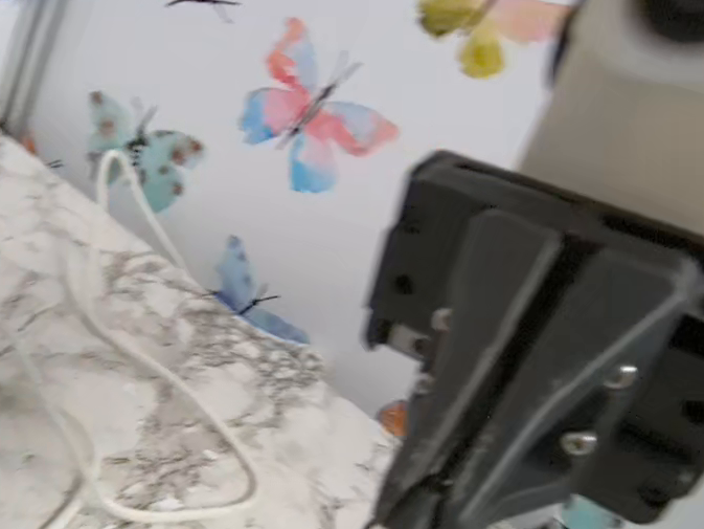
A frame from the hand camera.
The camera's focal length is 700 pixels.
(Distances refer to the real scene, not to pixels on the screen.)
The distance from pixel (x=449, y=340) to pixel (x=63, y=208) is 607 millimeters.
From where the picture was taken, pixel (x=449, y=340) is about 168 millimeters away.
Pixel (x=405, y=282) lies at roughly 220 millimeters from the camera.
Pixel (x=64, y=370) has a depth from the camera of 497 millimeters.
A string stretched from pixel (x=676, y=31) to pixel (x=443, y=97) would measure 588 millimeters.
Looking at pixel (x=676, y=31) and pixel (x=274, y=242), the one further back is pixel (x=274, y=242).
Relative to the camera, pixel (x=63, y=208) sits at a depth of 685 millimeters.
